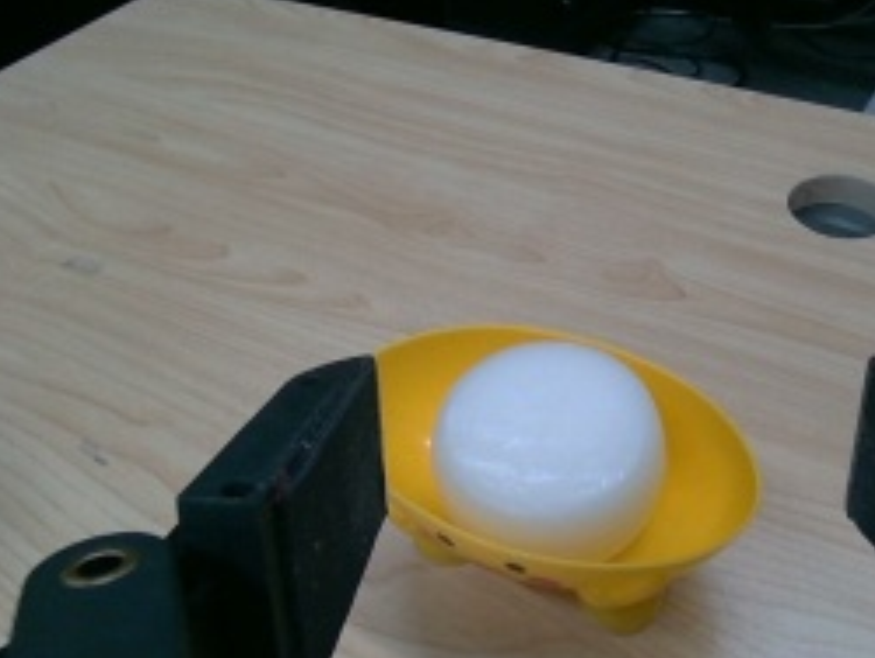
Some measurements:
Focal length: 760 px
Prompt: Quick check: is the white ball at (547, 439) more than 3 centimeters wide?
Response: Yes

Prompt: So in this shot, is the white ball at (547, 439) right or left of the yellow bowl at (712, 484)?
Response: Left

